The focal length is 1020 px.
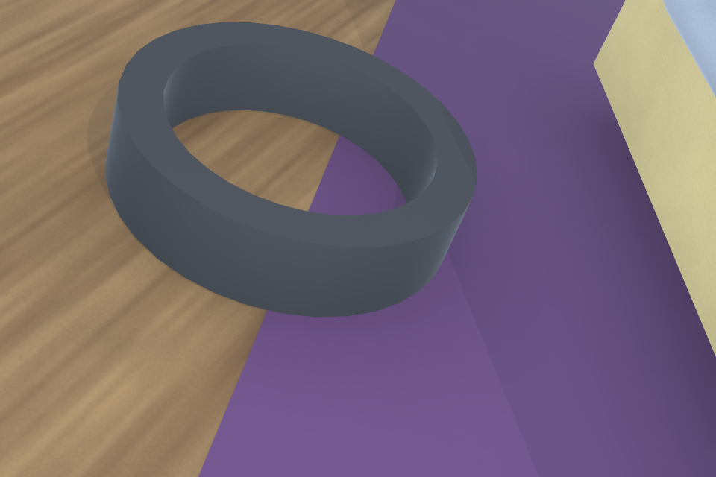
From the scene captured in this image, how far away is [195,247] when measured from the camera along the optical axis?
0.25 metres

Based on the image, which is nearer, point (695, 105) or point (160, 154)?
point (160, 154)

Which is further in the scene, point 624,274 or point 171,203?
point 624,274

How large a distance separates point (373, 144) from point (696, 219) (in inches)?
3.84

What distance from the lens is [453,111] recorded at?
0.35 m

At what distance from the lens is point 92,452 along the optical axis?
0.21 m

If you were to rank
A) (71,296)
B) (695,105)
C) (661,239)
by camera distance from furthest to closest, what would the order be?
(661,239), (695,105), (71,296)

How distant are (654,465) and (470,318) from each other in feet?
0.19

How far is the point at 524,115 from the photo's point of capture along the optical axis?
0.36 metres

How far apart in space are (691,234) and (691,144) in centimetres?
2.8

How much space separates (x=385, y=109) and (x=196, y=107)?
56 mm

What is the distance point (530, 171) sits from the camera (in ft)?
1.10

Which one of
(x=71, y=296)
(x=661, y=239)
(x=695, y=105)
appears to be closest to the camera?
(x=71, y=296)

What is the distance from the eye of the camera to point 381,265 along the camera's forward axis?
251mm

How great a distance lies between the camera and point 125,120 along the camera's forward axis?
0.25 metres

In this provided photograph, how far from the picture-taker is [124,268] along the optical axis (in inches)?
9.84

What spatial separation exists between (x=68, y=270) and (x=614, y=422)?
14.0 centimetres

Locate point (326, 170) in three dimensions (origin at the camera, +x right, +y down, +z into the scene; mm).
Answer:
(-9, -20, 304)

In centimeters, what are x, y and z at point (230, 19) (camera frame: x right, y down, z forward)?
(-4.5, -7.7, 35.5)

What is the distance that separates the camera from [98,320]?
0.771 feet

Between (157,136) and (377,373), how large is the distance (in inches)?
3.13

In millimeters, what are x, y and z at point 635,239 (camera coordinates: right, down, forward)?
(88, 0, 324)
